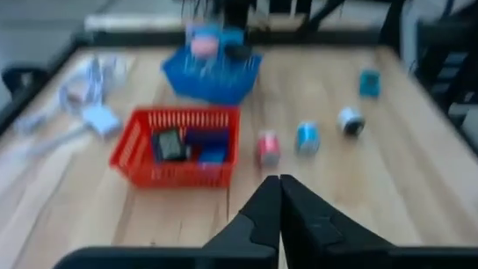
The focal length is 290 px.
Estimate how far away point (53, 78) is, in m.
0.556
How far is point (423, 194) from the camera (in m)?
0.372
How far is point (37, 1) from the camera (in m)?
3.232
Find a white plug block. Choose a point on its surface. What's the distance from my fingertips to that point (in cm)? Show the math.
Where the fingertips would meet: pixel (280, 186), depth ≈ 11.0 cm
White plug block: pixel (99, 117), depth ≈ 45.3 cm
Forward = object depth - fingertip depth = 45.3 - 11.0 = 34.3 cm
Right of the fingertips ≈ -25.7 cm
Down from the fingertips ≈ -4.9 cm
Distance = sqrt(forward^2 + right^2 + down^2) = sqrt(34.3^2 + (-25.7)^2 + (-4.9)^2) = 43.1 cm
